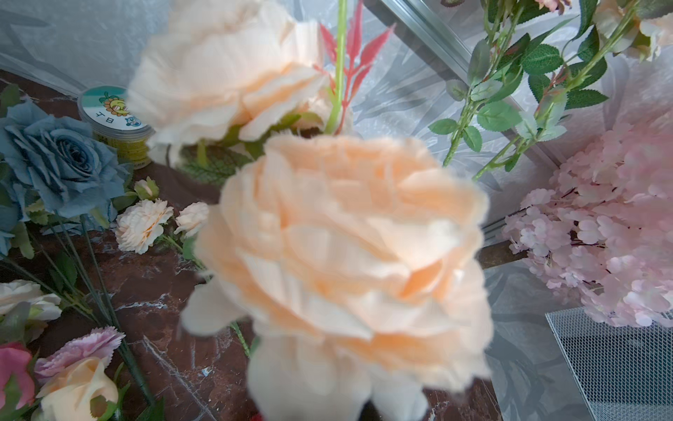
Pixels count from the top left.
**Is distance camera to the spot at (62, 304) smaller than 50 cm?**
yep

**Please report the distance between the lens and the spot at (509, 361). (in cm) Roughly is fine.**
about 70 cm

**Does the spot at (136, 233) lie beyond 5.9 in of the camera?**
yep

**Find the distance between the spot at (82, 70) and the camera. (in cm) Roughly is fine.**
about 38 cm

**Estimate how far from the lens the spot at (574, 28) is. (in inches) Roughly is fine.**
about 14 in

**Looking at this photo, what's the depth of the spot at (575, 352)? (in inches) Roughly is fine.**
about 20 in

